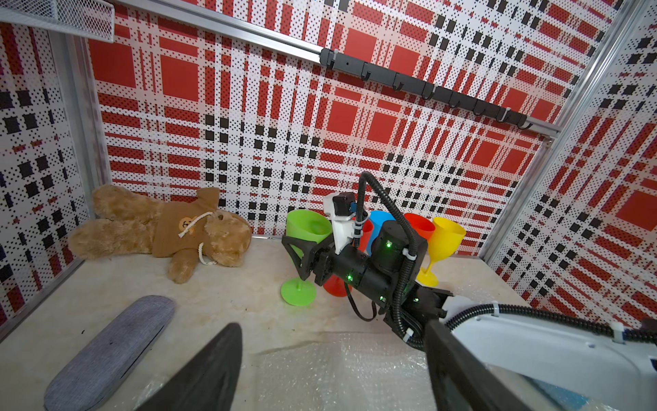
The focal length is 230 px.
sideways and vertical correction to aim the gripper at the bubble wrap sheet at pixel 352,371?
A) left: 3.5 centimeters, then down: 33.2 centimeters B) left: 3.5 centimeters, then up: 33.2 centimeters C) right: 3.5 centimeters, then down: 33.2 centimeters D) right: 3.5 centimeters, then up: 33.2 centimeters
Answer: C) right: 3.5 centimeters, then down: 33.2 centimeters
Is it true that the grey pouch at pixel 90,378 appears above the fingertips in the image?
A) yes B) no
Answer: B) no
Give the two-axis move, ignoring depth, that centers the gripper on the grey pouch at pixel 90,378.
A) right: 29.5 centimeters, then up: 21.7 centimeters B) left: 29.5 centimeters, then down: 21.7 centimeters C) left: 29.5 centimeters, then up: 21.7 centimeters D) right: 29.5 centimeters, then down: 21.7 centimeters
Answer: B) left: 29.5 centimeters, then down: 21.7 centimeters
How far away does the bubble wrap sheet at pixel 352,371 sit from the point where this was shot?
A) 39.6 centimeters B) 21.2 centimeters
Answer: A) 39.6 centimeters
